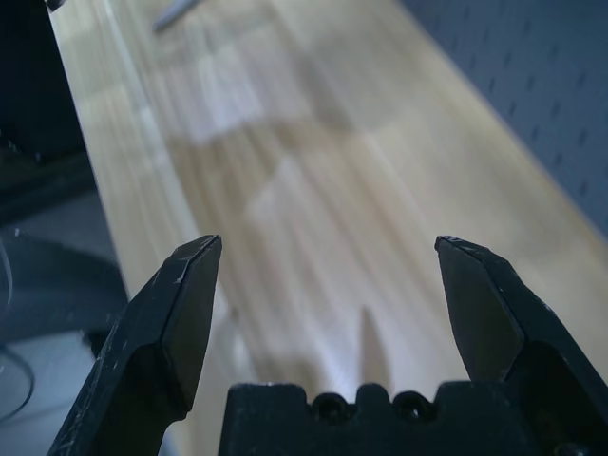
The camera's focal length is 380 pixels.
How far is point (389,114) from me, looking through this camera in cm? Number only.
27.9
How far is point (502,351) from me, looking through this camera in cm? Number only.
8.3
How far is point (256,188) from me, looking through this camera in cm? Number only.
25.4
